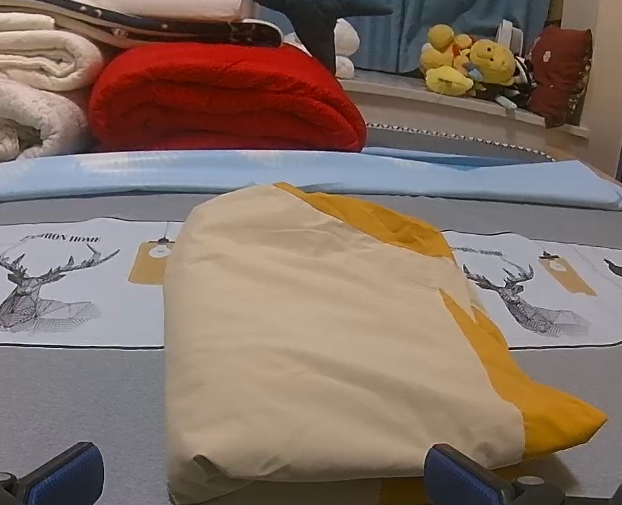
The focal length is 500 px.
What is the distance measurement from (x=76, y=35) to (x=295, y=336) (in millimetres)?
925

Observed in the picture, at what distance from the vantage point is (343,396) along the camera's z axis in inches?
11.60

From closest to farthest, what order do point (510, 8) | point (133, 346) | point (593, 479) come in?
point (593, 479), point (133, 346), point (510, 8)

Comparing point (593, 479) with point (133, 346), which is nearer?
point (593, 479)

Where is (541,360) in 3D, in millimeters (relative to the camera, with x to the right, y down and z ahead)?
(260, 112, 497)

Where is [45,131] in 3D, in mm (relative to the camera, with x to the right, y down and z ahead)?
(-517, -260, 859)

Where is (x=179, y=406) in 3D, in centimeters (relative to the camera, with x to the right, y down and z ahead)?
(-8.4, 9.8, 29.6)

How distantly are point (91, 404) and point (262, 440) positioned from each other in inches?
7.29

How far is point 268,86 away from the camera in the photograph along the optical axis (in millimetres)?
939

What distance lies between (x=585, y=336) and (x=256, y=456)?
1.604 ft

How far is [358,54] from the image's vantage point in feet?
6.788

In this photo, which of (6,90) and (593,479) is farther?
(6,90)

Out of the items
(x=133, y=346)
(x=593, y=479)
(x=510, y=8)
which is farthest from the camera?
(x=510, y=8)

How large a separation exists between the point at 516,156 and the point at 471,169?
0.429 meters

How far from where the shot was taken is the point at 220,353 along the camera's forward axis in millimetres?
319

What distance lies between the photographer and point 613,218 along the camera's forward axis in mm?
1068

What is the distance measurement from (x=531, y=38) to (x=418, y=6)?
1.763ft

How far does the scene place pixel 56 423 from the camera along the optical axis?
0.336m

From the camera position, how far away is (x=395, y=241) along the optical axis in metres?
0.545

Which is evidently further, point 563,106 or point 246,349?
point 563,106

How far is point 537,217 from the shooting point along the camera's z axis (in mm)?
962

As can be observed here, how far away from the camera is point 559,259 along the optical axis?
2.550 ft

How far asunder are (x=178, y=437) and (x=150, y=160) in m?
0.719
